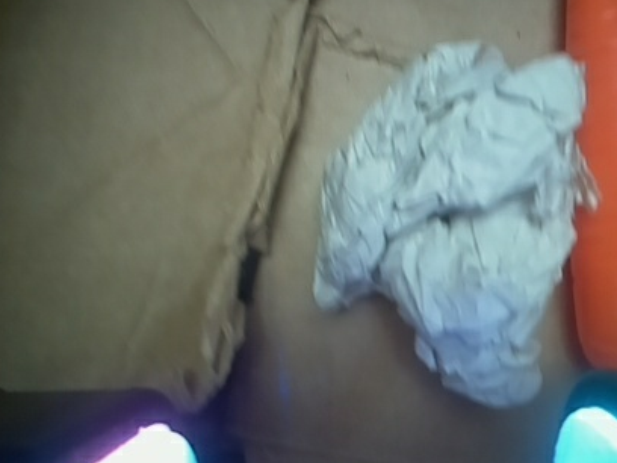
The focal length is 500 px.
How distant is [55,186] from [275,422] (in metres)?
0.073

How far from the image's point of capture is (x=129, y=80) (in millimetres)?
120

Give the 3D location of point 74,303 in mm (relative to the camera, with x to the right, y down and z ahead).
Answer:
(-52, 16, 113)

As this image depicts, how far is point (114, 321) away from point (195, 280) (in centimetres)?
2.0

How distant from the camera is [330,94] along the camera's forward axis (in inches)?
4.50

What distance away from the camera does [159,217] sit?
114 millimetres

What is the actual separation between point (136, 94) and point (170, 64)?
0.034 feet

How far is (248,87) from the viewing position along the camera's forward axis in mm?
116

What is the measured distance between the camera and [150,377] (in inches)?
4.27

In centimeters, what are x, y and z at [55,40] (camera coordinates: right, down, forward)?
(-6.2, -4.7, 12.4)

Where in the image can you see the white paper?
(457, 224)

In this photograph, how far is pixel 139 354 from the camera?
0.359 ft

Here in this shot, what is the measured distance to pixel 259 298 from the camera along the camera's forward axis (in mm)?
109

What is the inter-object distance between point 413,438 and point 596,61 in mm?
86

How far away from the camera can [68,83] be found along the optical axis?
0.122 meters
